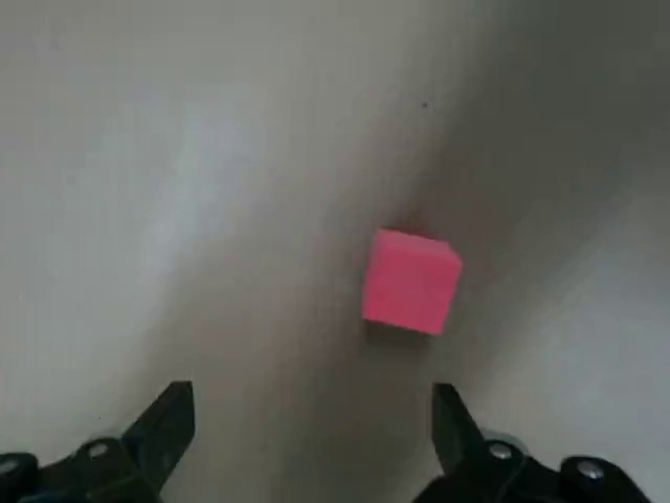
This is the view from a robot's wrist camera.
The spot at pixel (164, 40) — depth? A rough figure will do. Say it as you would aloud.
Twelve inches
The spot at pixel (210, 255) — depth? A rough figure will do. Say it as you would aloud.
Fourteen inches
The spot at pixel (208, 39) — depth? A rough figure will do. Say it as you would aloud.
Twelve inches
